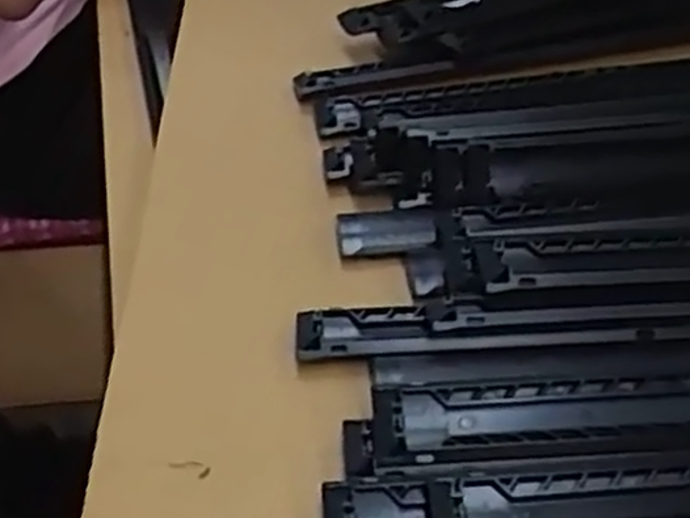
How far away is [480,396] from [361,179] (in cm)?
13.1

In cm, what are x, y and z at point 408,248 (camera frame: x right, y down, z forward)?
(2.5, -0.4, 38.3)

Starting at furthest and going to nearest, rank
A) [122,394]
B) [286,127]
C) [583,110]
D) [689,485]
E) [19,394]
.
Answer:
[19,394] > [286,127] > [583,110] > [122,394] > [689,485]

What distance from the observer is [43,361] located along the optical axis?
34.68 inches

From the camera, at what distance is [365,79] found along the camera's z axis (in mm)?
480

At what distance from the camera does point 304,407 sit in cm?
32.5

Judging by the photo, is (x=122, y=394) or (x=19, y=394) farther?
(x=19, y=394)

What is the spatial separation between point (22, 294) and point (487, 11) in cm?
54.8

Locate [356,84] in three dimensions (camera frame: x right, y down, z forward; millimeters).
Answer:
(5, -85, 476)

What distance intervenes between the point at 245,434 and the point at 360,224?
110mm

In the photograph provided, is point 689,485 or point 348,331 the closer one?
point 689,485

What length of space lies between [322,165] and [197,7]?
0.660 ft

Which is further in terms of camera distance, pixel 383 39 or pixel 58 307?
pixel 58 307

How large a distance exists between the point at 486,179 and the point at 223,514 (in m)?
0.166

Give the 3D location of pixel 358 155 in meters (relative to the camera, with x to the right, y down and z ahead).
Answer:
(0.006, -0.043, 0.410)

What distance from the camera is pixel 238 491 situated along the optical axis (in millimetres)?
300

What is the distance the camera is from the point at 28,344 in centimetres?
88.1

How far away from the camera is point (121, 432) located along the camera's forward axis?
0.315m

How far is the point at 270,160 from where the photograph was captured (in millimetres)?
451

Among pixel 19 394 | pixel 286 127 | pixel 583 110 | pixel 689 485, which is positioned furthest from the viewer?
pixel 19 394

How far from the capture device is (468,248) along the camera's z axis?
0.357 metres

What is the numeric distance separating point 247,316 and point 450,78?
180 millimetres

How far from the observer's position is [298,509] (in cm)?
29.1
